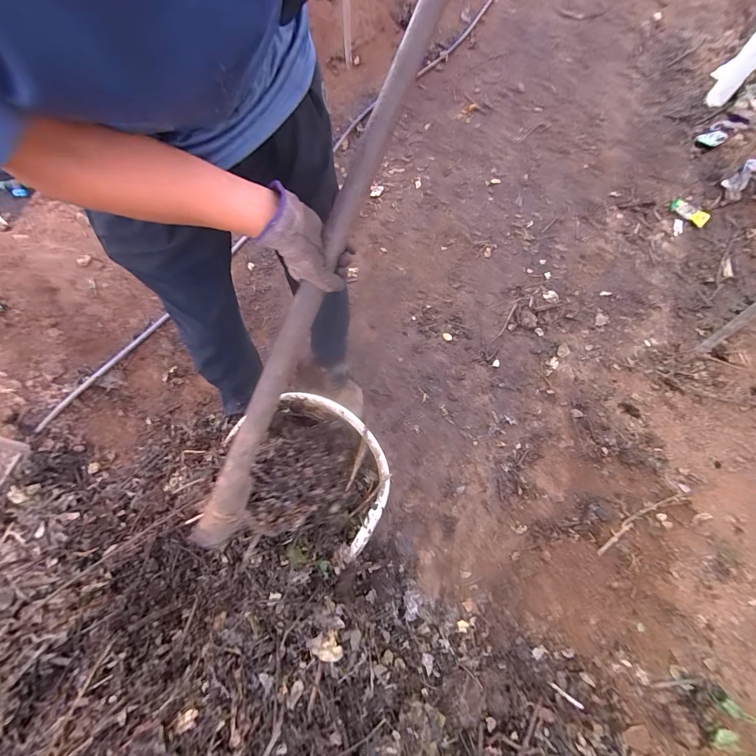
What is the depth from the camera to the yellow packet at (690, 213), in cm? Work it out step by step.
Edge pixels: (670, 203), (707, 222)
Real span across the line of sight ≈ 14.9 cm
Span in pixels = √((707 − 670)² + (222 − 203)²) = 42 px
Focal length ≈ 360 px
Distance = focal length × real span / span in pixels = 360 × 14.9 / 42 = 127.7 cm
